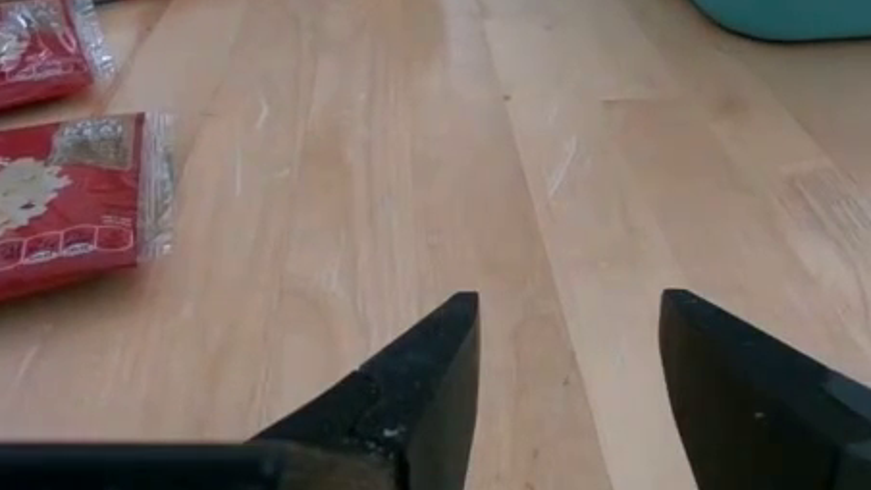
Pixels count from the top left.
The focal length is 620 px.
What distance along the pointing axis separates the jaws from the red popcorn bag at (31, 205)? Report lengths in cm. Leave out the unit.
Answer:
10.1
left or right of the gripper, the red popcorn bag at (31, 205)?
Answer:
left
